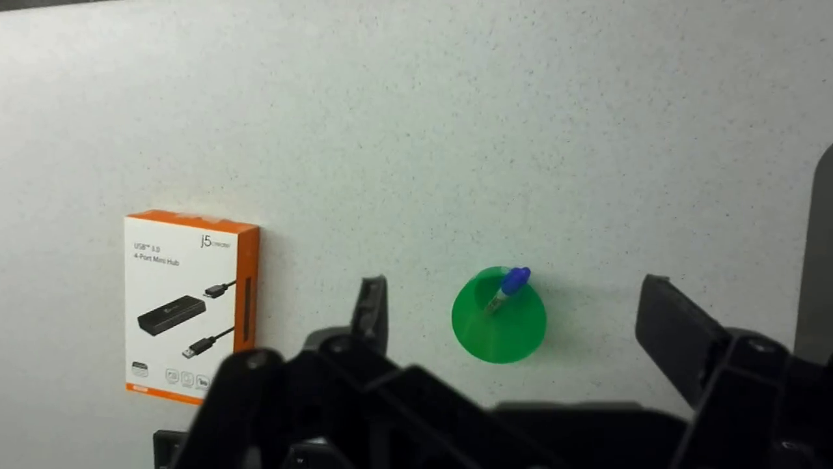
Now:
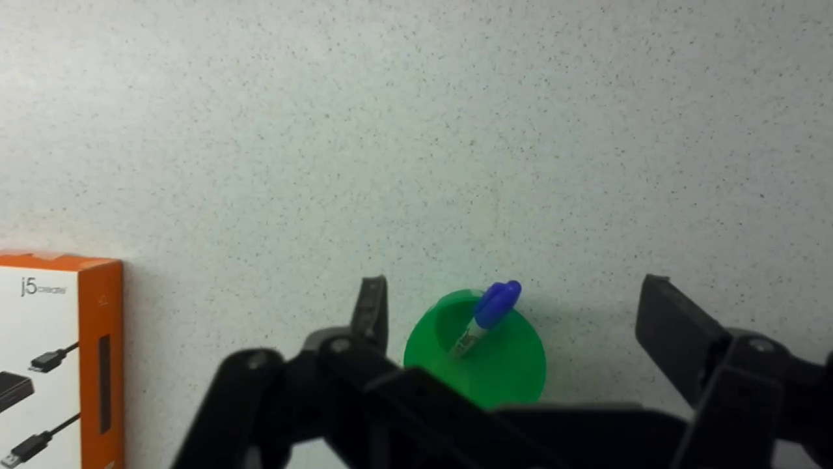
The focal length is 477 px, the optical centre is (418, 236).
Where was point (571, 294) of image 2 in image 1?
[575, 275]
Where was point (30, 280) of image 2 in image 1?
[207, 237]
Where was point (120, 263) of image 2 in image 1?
[258, 228]
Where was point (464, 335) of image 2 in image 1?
[494, 298]
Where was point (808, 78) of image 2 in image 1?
[773, 129]
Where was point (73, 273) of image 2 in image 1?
[234, 235]
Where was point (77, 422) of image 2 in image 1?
[232, 332]
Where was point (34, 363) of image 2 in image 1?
[206, 292]
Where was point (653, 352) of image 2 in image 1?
on the gripper
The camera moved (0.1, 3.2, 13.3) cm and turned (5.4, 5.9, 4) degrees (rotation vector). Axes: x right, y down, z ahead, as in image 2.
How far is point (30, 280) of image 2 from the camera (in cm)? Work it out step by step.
Same point in image 1: (207, 237)
Lens distortion: small
Corrected for the turn = (207, 237) rotated by (-5.4, -5.9, -4) degrees = (146, 301)
Shift in x = 146 - 30 = 116 px
Pixels from centre = 146 - 418 = -272 px
Depth = (focal length × move right - pixels from centre × move ahead) / shift = (477 × 0.1 - (-272) × 13.3) / 116 = (47.7 - (-3617.6)) / 116 = 3665.3 / 116 = 31.6 cm
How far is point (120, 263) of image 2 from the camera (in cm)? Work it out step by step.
Same point in image 1: (258, 228)
Lens distortion: small
Corrected for the turn = (258, 228) rotated by (-5.4, -5.9, -4) degrees = (202, 287)
Shift in x = 202 - 120 = 82 px
Pixels from centre = 202 - 418 = -216 px
Depth = (focal length × move right - pixels from centre × move ahead) / shift = (477 × 0.1 - (-216) × 13.3) / 82 = (47.7 - (-2872.8)) / 82 = 2920.5 / 82 = 35.6 cm
